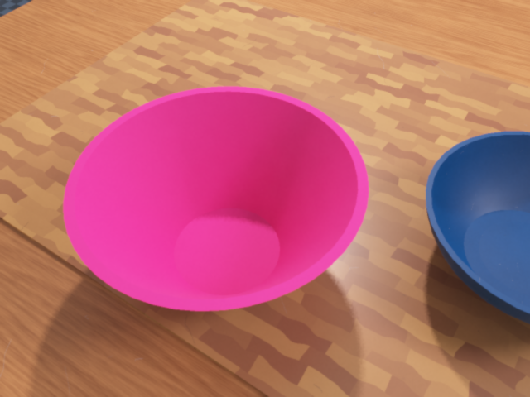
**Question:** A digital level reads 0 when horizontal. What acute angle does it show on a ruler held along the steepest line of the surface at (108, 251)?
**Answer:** 59°.

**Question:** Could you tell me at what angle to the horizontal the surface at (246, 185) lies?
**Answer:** 59°.

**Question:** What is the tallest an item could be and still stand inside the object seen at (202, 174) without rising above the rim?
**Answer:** 0.06 meters.

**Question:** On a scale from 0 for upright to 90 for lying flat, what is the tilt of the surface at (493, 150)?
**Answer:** 23°.

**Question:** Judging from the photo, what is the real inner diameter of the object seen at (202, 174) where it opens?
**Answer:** 0.13 meters.

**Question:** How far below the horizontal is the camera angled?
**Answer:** 49°.

